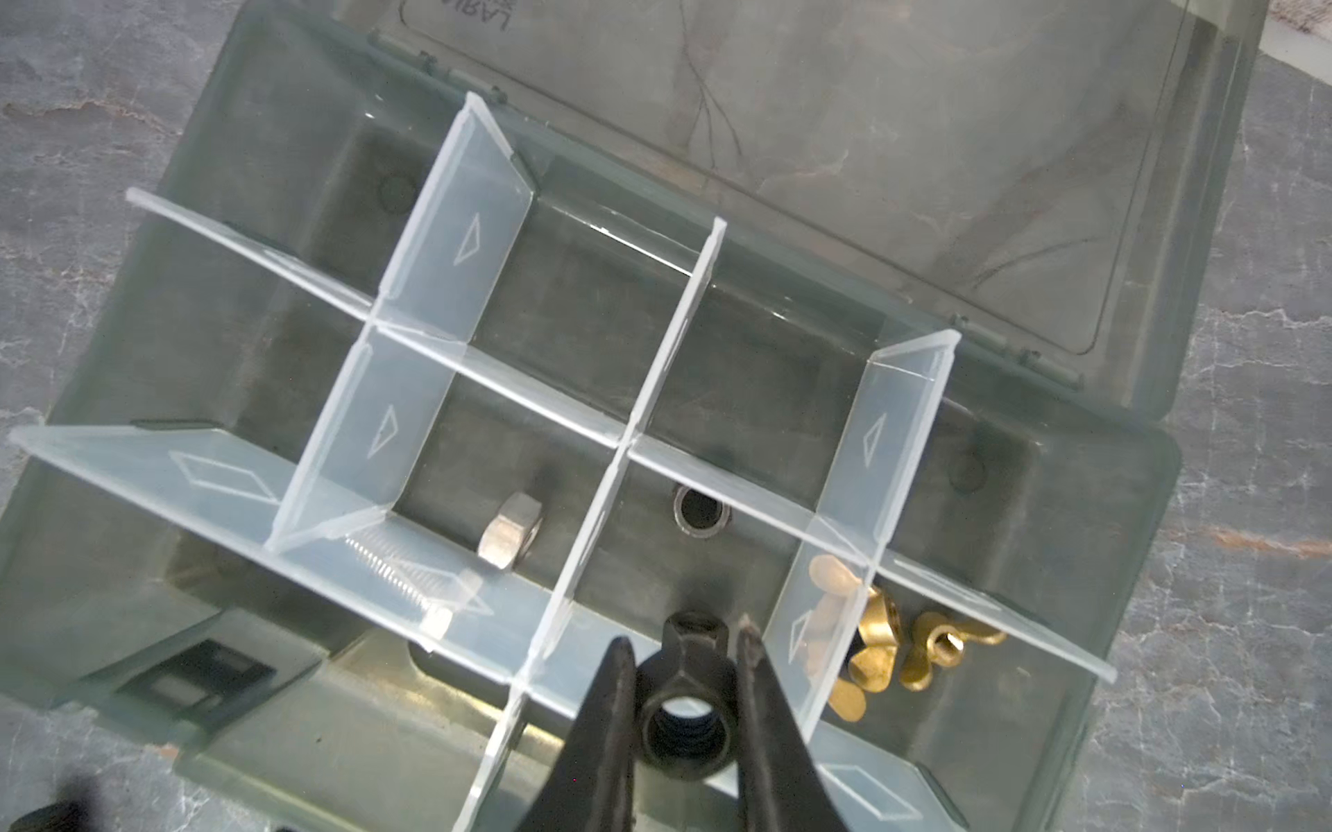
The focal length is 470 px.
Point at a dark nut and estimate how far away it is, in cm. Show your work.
Pixel: (699, 514)
Endpoints: (673, 503), (724, 527)
Size in pixels = √((724 - 673)² + (527 - 503)²) = 56 px
Real size ≈ 2.0 cm
Depth = focal length · real size / size in pixels = 470 · 2.0 / 56 = 16.8 cm
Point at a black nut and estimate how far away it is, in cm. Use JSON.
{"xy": [680, 760], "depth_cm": 8.9}
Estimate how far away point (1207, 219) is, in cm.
18.6
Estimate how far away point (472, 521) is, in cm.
17.6
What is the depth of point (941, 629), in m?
0.168
